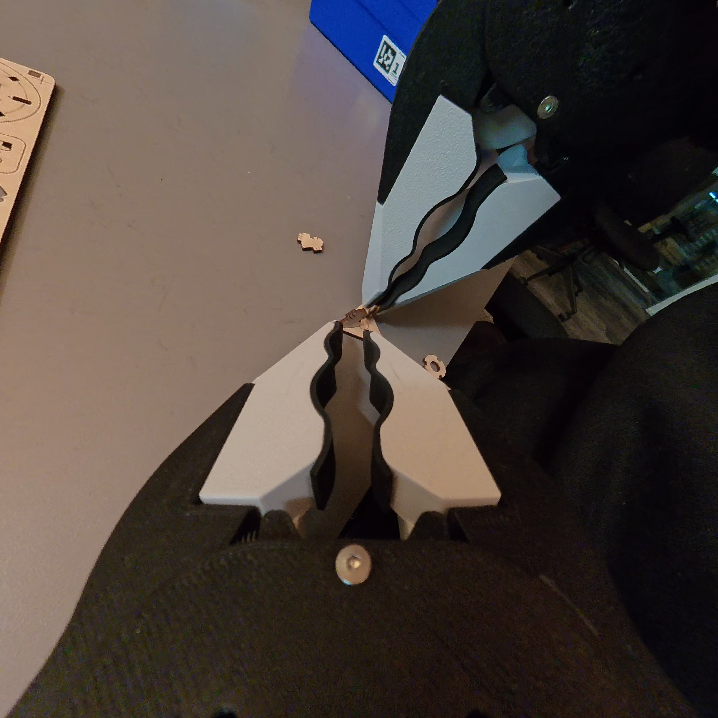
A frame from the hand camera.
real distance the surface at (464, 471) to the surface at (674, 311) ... 8.4 inches.
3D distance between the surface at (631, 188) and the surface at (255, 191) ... 90.7 inches.
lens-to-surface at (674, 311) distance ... 7.3 inches.
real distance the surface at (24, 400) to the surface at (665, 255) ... 191.0 inches.
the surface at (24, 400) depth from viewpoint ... 3.9 inches.
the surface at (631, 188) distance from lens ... 65.5 inches.
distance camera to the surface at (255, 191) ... 7.9 inches.
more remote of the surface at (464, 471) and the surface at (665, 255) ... The surface at (665, 255).
